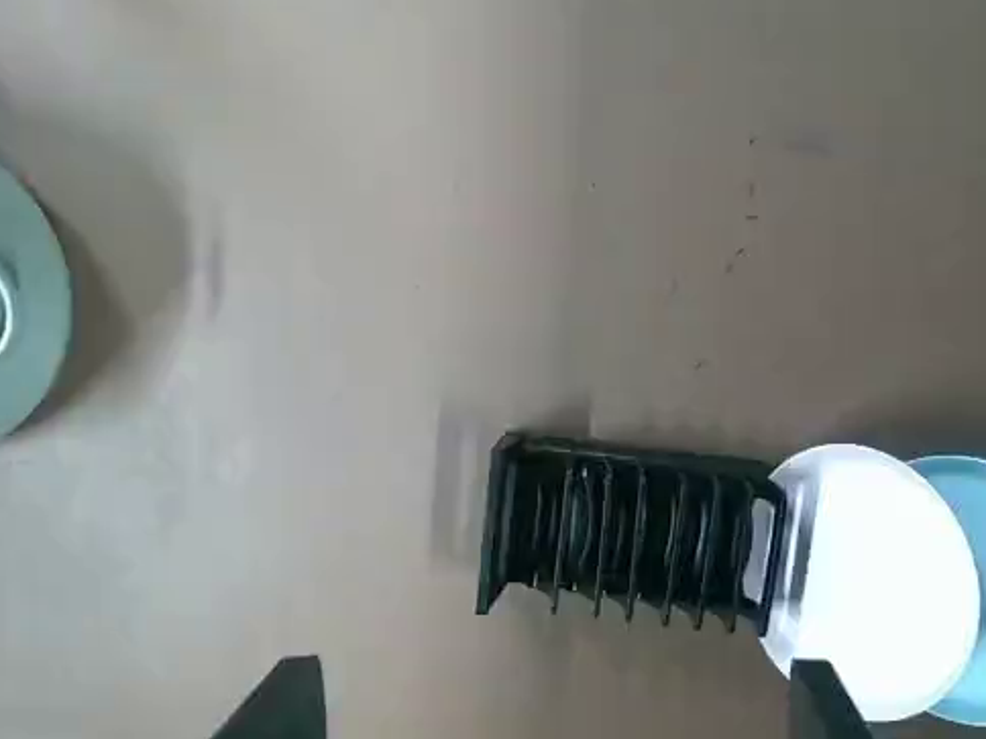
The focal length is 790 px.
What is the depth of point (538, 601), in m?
0.629
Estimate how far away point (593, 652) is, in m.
0.632
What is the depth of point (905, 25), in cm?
57.6
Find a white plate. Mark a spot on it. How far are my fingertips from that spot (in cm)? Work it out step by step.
Where the fingertips would meet: at (562, 666), depth ≈ 15.6 cm
White plate: at (877, 591), depth ≈ 56.3 cm
Ahead = object depth - fingertip depth = 56.3 - 15.6 = 40.7 cm
Right of the fingertips ≈ 20.3 cm
Down from the fingertips ≈ 9.0 cm
Total distance = √(ahead² + right² + down²) = √(40.7² + 20.3² + 9.0²) = 46.4 cm
